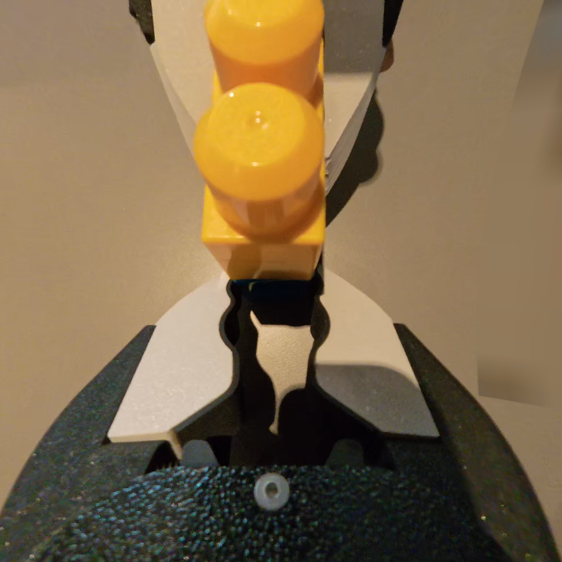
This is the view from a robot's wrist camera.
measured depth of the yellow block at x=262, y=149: 6 cm
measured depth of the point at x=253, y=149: 6 cm
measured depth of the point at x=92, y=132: 17 cm
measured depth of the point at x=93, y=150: 17 cm
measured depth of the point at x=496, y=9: 19 cm
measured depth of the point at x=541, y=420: 13 cm
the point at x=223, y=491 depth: 5 cm
